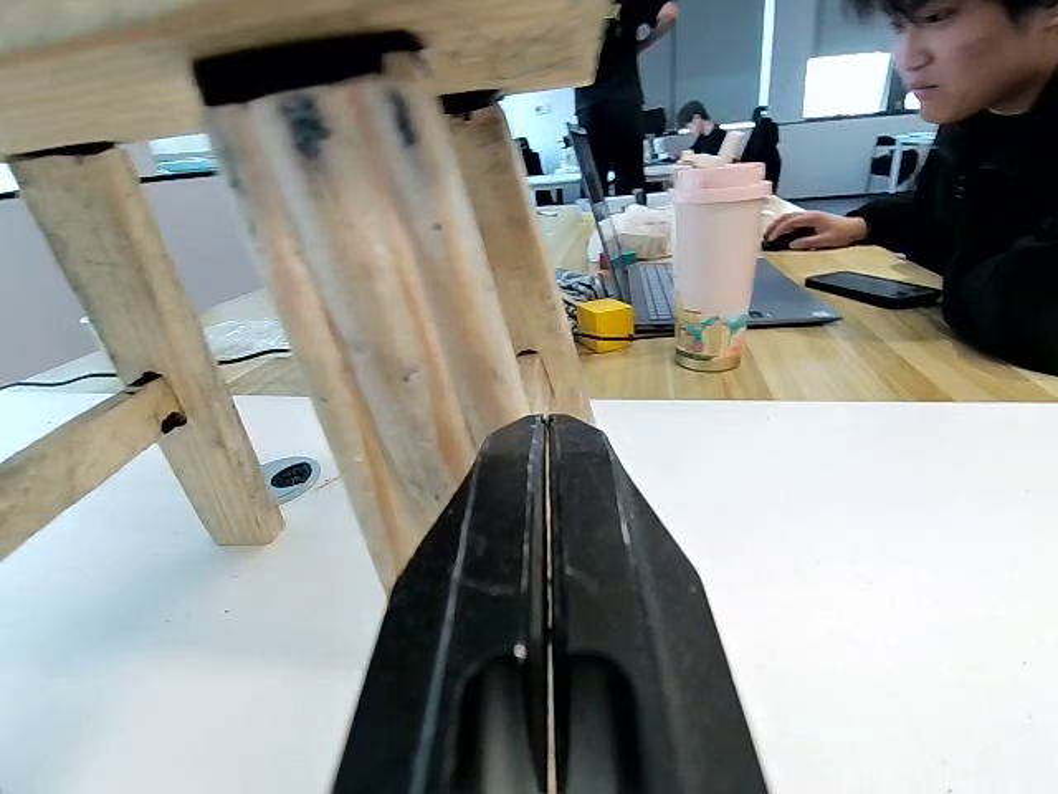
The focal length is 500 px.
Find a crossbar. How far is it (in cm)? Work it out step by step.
Location: (83, 463)
Edge pixels: (53, 430), (96, 486)
Span in pixels = √((96 - 53)² + (486 - 430)²) = 71 px
Physical span ≈ 2.6 cm
Depth = focal length · physical span / span in pixels = 500 · 2.6 / 71 = 18.3 cm
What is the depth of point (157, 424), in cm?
23.2
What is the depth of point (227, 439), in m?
0.263
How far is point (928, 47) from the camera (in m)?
0.540
